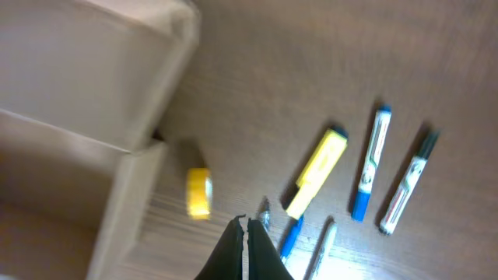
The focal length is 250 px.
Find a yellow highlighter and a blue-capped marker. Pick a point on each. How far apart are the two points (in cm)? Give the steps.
Yellow highlighter: at (331, 148), depth ≈ 29.2 cm
Blue-capped marker: at (383, 116), depth ≈ 28.9 cm
Offset in the image plane ≈ 7.0 cm
Depth offset = 29.2 − 28.9 = 0.3 cm
Straight-line distance = √(offset in the image plane² + depth offset²) = √(7.0² + 0.3²) = 7.0 cm
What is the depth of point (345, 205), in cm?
31.5
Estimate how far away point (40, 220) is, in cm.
28.9
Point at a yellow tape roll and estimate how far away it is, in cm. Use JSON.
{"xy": [199, 187], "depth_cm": 28.3}
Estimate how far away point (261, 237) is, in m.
0.08
